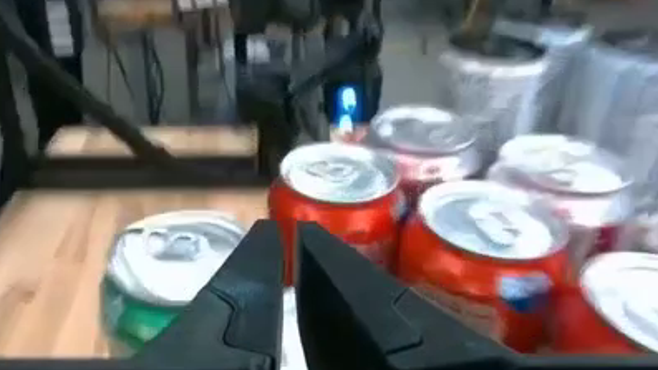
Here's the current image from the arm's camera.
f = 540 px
Prompt: how far is the spot at pixel (501, 213) from the green can at (164, 279) in real life
a: 116 centimeters
b: 55 centimeters
c: 26 centimeters
d: 12 centimeters
Response: d

Prompt: When you look at this photo, can you tell me which of the two, the spot at pixel (239, 158) or the green can at (164, 279), is positioned farther away from the camera that took it?
a: the green can at (164, 279)
b: the spot at pixel (239, 158)
Response: b

Prompt: From the camera's point of view, which is nearer: the spot at pixel (312, 244) or the spot at pixel (425, 324)?
a: the spot at pixel (312, 244)
b: the spot at pixel (425, 324)
Response: b

Prompt: Determine the distance from the spot at pixel (261, 269) to the spot at pixel (556, 206).
a: 15 centimeters
b: 10 centimeters
c: 7 centimeters
Response: a

Prompt: Distance to the spot at pixel (98, 146) exceeds distance to the spot at pixel (501, 213) by how much?
a: 102 centimeters
b: 50 centimeters
Response: b

Prompt: The spot at pixel (261, 269) — depth?
a: 8 centimeters
b: 15 centimeters
c: 5 centimeters
d: 3 centimeters
Response: a

Prompt: Depth of the spot at pixel (556, 206) from the viewer?
a: 21 centimeters
b: 35 centimeters
Response: a

